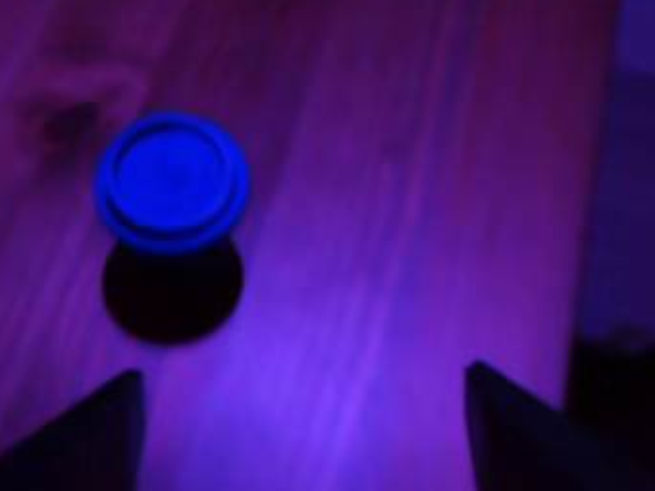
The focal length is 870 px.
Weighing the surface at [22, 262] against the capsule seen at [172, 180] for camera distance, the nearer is the capsule seen at [172, 180].
